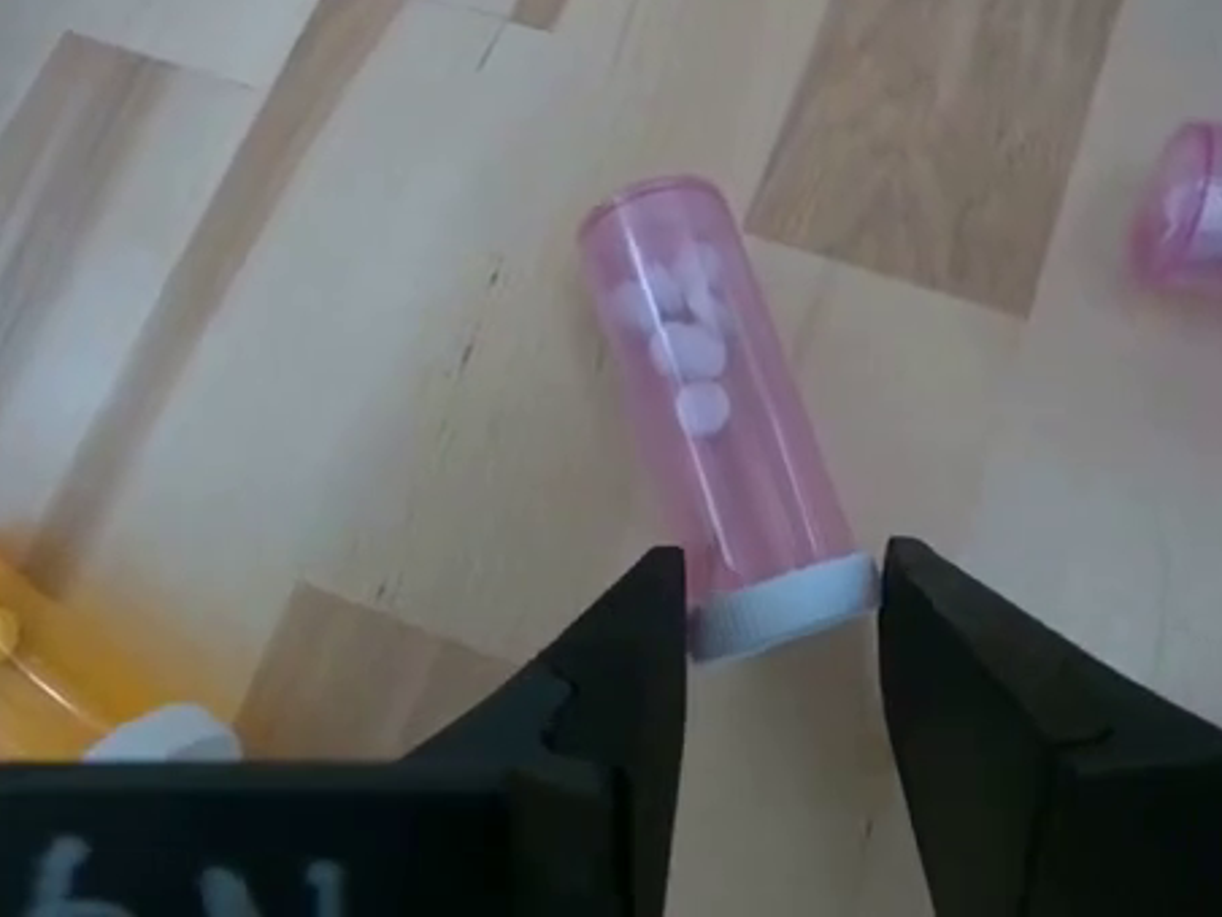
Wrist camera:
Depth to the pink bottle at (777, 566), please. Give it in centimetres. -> The z-distance from the camera to the pink bottle at (777, 566) is 11.3 cm.
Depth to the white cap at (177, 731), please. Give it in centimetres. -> The z-distance from the camera to the white cap at (177, 731) is 11.0 cm.
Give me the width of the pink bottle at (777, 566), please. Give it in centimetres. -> The pink bottle at (777, 566) has a width of 2.3 cm.
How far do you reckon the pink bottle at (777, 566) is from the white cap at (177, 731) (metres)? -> The direct distance between the pink bottle at (777, 566) and the white cap at (177, 731) works out to 0.079 m.
